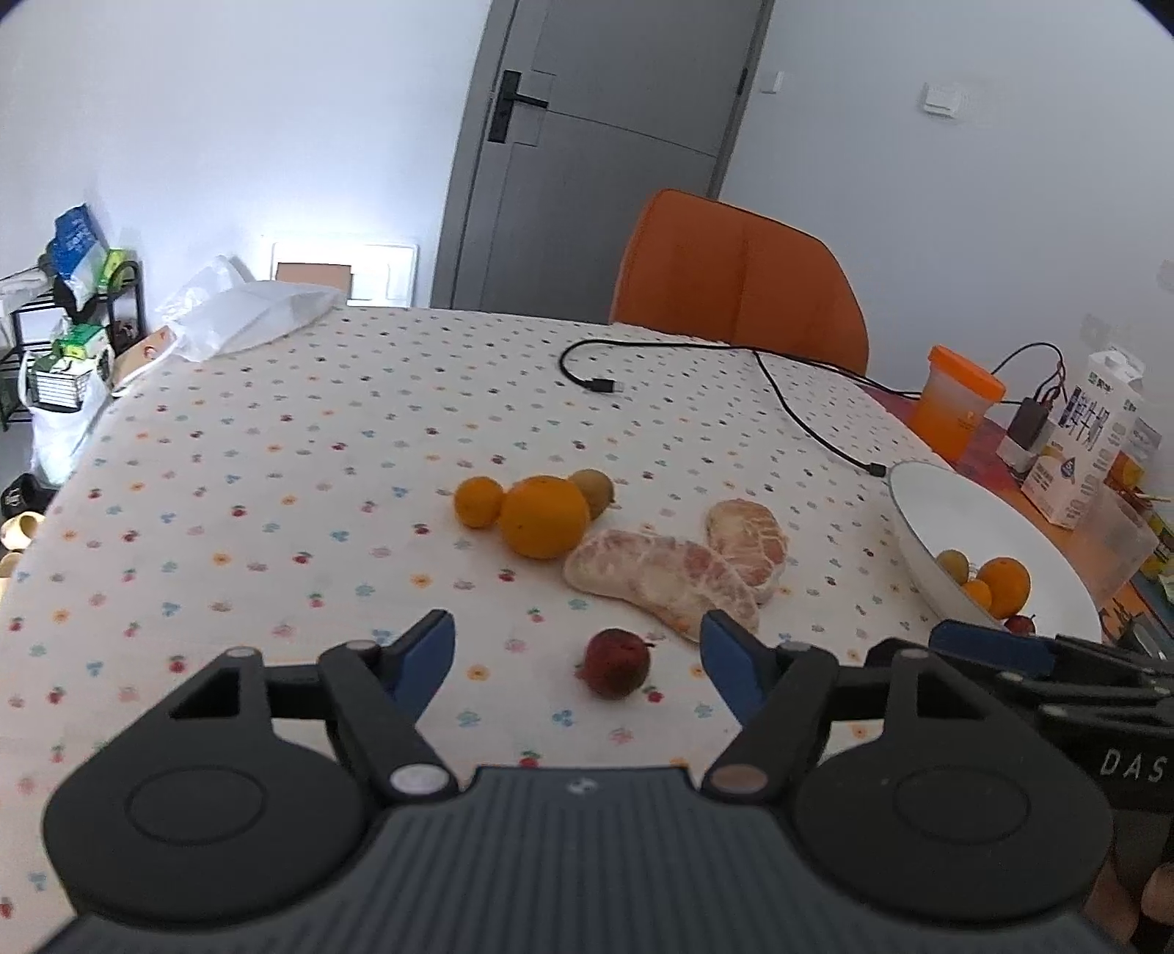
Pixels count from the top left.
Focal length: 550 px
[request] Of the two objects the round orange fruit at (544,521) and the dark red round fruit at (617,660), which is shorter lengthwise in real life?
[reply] dark red round fruit
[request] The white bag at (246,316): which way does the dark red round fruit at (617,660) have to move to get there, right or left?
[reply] left
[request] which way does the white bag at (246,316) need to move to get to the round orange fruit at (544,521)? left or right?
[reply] right
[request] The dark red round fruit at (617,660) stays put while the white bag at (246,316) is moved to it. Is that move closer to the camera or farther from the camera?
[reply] closer
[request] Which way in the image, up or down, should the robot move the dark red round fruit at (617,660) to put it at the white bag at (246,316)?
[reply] up
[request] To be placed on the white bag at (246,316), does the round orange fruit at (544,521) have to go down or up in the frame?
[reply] up
